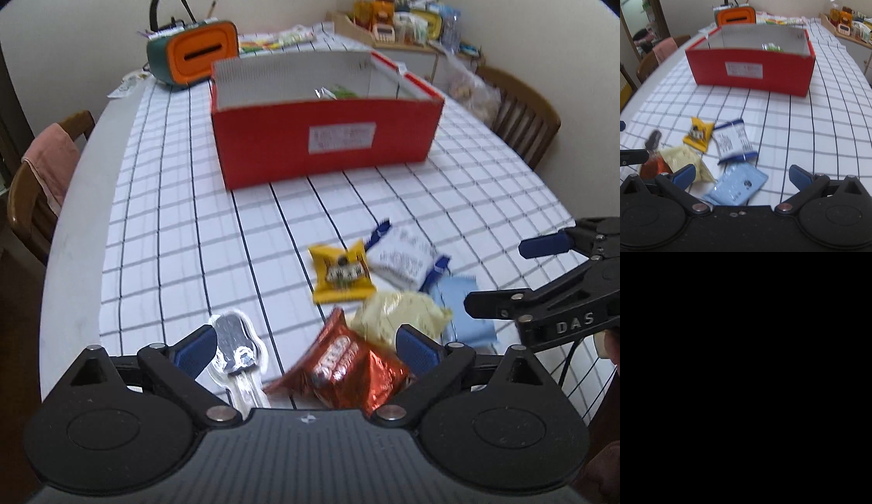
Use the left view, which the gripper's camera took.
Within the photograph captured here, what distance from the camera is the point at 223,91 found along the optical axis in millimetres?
412

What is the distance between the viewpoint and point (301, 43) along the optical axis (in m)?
0.744

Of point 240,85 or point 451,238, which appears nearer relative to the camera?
point 451,238

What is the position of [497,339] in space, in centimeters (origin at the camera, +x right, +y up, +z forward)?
(18.7, -8.0, 23.2)

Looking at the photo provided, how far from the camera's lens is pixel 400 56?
0.778m

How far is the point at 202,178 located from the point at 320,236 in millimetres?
181

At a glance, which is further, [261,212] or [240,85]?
[240,85]

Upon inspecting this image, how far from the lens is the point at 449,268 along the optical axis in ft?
0.922

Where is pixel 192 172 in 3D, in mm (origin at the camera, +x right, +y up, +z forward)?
(-157, 117, 365)

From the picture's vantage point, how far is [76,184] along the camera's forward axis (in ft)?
1.202

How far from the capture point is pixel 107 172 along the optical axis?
37.6 cm

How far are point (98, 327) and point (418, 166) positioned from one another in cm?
44.8

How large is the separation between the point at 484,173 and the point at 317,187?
10.77 inches

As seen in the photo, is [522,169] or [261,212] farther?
[522,169]

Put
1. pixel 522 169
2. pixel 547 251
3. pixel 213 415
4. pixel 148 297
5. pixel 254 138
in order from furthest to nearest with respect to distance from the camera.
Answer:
pixel 522 169 > pixel 254 138 > pixel 148 297 > pixel 547 251 > pixel 213 415

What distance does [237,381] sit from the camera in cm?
21.4

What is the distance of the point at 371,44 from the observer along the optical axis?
726mm

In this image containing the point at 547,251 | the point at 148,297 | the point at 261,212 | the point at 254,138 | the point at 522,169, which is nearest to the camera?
the point at 547,251

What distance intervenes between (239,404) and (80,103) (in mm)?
1196

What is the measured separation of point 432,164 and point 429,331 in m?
0.286

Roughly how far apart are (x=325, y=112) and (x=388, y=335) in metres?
0.228

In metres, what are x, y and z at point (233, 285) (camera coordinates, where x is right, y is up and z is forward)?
(-0.069, -0.026, 0.266)

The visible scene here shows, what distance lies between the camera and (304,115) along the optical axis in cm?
27.7
